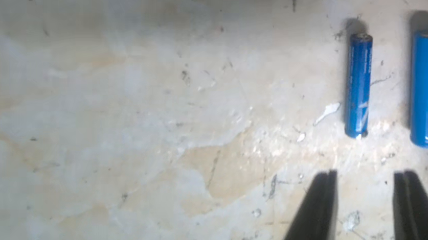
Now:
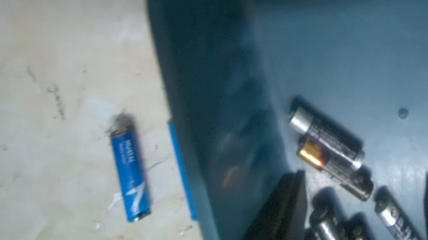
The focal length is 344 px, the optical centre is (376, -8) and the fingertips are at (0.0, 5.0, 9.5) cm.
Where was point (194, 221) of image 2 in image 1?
[410, 146]
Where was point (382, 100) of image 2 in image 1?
out of view
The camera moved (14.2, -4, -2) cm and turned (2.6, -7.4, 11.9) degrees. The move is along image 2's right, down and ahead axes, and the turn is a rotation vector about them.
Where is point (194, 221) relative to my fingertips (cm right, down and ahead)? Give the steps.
Match in image 1: (410, 146)
Lens distortion: small
Without the rotation = (410, 146) rotated by (-2.6, 7.4, -11.9) degrees = (491, 154)
Parallax in x = 491 - 194 = 297 px
Pixels from centre = 491 - 376 = 115 px
Depth = (focal length · move right - pixels from centre · move ahead) / parallax = (344 · 14.2 - 115 · (-2)) / 297 = (4884.8 - (-230)) / 297 = 5114.8 / 297 = 17.2 cm
Right of the camera ≈ -9.1 cm
Down from the camera ≈ 10.8 cm
Offset = (right, down, depth) - fingertips = (-9.1, 10.8, 17.2) - (0.0, 5.0, 9.5) = (-9.1, 5.8, 7.7) cm
Between the fingers? no
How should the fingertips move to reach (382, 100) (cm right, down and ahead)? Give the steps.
Match in image 1: out of view, so can't triangulate
Estimated depth ≈ 18.2 cm
Right of the camera ≈ 0.3 cm
Down from the camera ≈ 5.3 cm
Offset = (right, down, depth) - fingertips = (0.3, 5.3, 18.2) - (0.0, 5.0, 9.5) = (0.3, 0.3, 8.7) cm
Between the fingers? no
